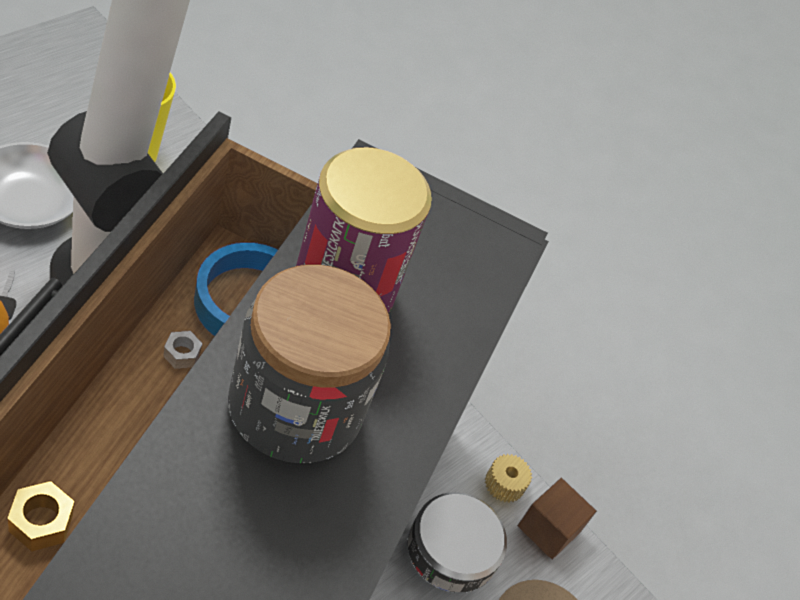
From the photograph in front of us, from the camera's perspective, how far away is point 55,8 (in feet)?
7.679

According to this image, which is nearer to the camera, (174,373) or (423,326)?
(423,326)

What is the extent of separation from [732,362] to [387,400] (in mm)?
1534

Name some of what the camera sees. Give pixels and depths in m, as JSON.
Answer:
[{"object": "gear", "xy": [508, 478], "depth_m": 1.097}]

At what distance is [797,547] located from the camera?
196.6cm

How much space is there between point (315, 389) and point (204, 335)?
0.295 m

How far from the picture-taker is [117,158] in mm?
975

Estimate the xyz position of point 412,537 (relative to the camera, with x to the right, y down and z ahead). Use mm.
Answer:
(11, 209, 1036)

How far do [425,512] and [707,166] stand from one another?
65.98 inches

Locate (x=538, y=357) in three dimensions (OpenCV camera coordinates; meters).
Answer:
(0.246, 0.102, 2.085)

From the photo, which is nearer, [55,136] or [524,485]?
[55,136]

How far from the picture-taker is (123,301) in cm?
87.9

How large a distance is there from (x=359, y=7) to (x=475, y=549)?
1.769 m

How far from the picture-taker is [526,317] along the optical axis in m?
2.136

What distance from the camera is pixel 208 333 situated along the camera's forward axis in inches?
37.54

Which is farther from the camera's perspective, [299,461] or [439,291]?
[439,291]

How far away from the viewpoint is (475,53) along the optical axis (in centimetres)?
256.6

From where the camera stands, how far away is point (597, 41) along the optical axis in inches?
106.20
